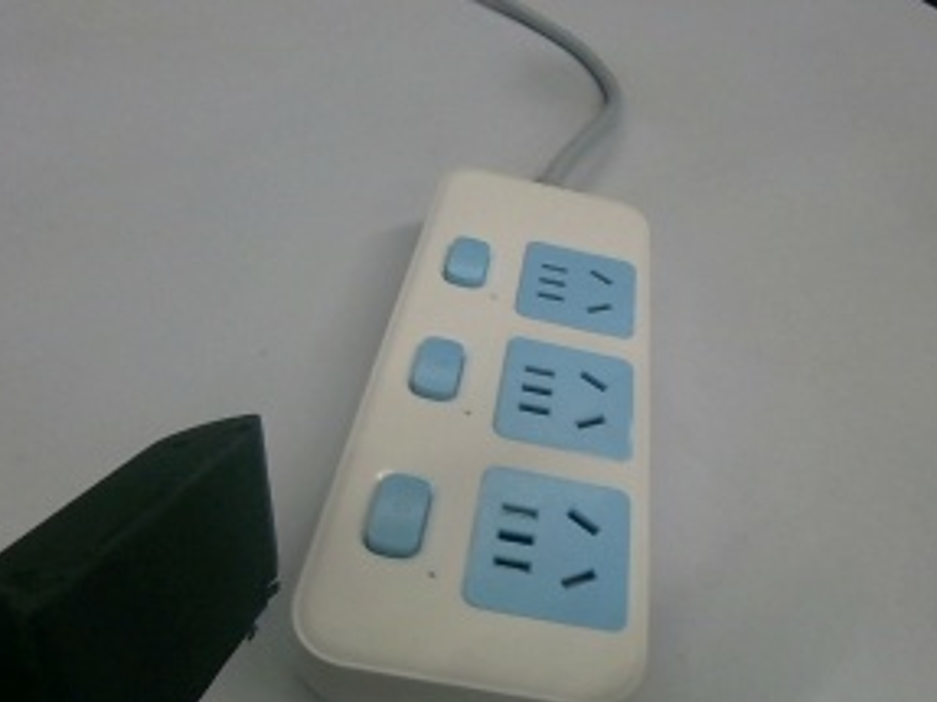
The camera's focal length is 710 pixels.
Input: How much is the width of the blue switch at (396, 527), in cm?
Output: about 1.3 centimeters
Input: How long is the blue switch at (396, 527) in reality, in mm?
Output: about 19 millimeters
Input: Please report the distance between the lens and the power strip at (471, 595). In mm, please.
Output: about 143 millimeters
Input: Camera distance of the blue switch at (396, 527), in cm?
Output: about 14.9 centimeters
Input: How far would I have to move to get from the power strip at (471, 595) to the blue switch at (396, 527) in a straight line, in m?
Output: about 0.022 meters
